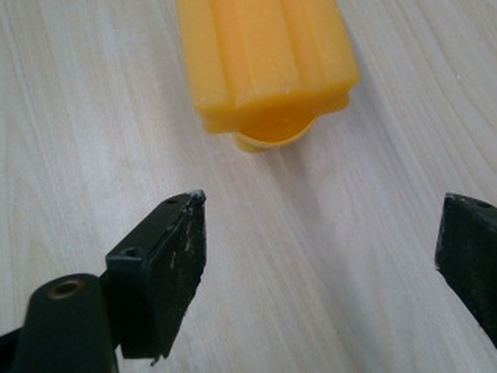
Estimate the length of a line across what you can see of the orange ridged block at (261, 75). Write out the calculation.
Real size ≈ 7.1 cm
Opposite edges: (188, 75), (357, 75)
Size in pixels = 357 − 188 = 169 px
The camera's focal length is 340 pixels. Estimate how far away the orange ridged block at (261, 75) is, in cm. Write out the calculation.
Distance = focal length × real size / size in pixels = 340 × 7.1 / 169 = 14.3 cm
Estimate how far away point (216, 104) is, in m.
0.138
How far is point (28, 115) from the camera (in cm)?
22.7
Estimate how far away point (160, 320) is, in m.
0.070
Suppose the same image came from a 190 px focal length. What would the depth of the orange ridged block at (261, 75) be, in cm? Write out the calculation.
Distance = focal length × real size / size in pixels = 190 × 7.1 / 169 = 8.0 cm
